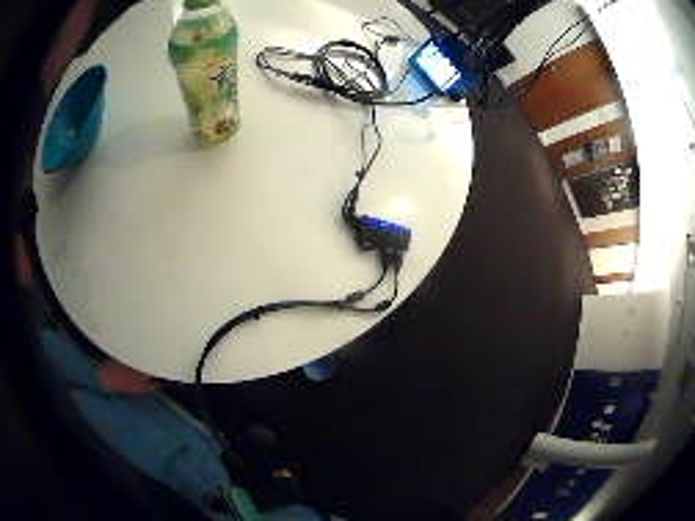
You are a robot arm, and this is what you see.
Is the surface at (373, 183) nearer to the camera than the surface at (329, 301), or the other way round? The surface at (329, 301).
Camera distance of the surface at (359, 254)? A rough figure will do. 12 inches.
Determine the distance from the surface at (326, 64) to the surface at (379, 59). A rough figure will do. 5 inches.
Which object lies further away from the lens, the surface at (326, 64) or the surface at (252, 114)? The surface at (326, 64).
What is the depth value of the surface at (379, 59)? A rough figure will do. 13 inches.
